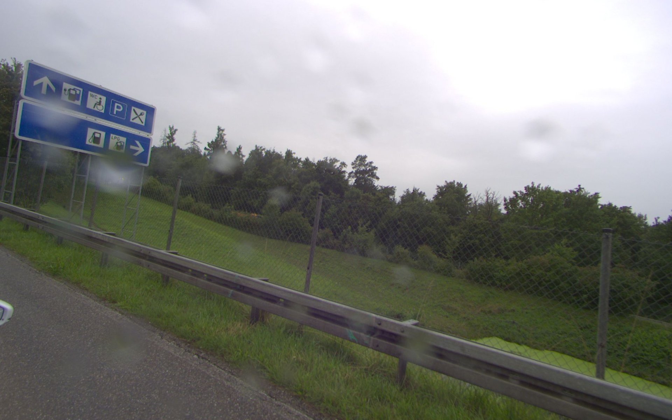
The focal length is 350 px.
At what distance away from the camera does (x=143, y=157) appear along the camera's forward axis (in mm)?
15004

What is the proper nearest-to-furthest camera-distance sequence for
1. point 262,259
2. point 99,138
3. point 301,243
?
1. point 99,138
2. point 262,259
3. point 301,243

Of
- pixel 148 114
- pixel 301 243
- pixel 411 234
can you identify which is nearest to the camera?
pixel 148 114

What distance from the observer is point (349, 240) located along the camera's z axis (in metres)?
47.7

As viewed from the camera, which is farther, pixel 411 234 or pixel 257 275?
pixel 411 234

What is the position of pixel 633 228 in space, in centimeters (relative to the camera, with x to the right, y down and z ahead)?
(4850, 149, 5661)

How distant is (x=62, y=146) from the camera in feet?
41.2

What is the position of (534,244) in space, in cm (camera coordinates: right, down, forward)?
(2783, 335, 4886)

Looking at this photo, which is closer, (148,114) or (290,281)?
(148,114)

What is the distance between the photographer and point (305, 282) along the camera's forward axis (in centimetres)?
3510

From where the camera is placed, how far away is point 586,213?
156ft

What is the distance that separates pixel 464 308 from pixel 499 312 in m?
3.19

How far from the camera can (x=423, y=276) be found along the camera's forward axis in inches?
1578

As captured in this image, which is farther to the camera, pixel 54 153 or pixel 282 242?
pixel 282 242

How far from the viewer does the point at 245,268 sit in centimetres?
3691

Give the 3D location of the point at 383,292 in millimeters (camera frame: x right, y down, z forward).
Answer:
(4981, 7634, 37590)

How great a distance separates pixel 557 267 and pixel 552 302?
11.2ft

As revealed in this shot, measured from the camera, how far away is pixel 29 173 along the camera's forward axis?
2747 cm

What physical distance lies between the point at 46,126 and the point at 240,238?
41.6 meters

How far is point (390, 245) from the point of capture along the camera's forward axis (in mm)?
63773

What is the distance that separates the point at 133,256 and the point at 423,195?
235ft

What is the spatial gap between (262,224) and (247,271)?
2066 centimetres

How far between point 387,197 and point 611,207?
127 feet
